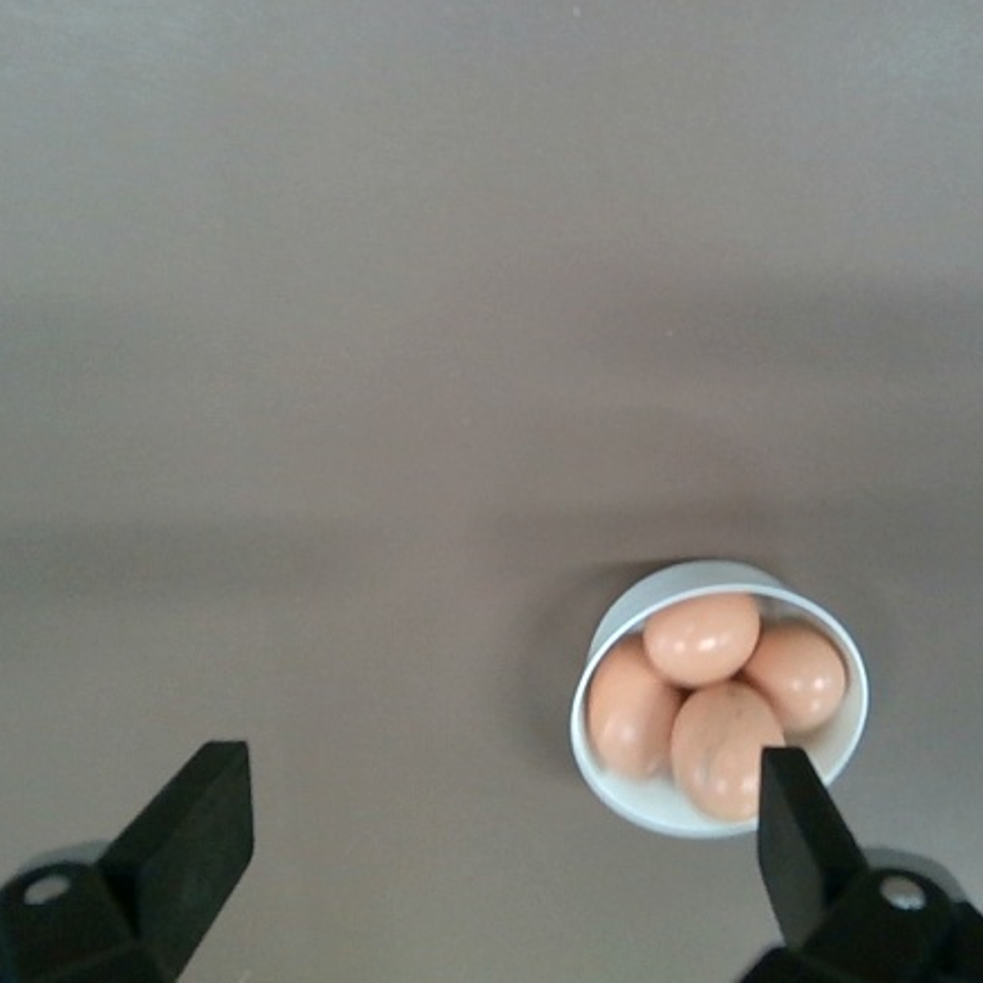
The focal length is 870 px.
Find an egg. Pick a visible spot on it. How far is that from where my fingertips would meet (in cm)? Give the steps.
Where the fingertips would meet: at (512, 764), depth ≈ 16.4 cm
Egg: at (726, 724), depth ≈ 33.2 cm
Forward = object depth - fingertip depth = 33.2 - 16.4 = 16.8 cm
Right of the fingertips ≈ 7.1 cm
Down from the fingertips ≈ 4.6 cm
Total distance = sqrt(forward^2 + right^2 + down^2) = sqrt(16.8^2 + 7.1^2 + 4.6^2) = 18.8 cm
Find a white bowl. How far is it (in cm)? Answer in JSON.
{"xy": [650, 804], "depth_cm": 35.7}
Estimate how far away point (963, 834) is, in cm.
42.2
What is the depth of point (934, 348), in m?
0.340
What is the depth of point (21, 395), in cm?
32.7
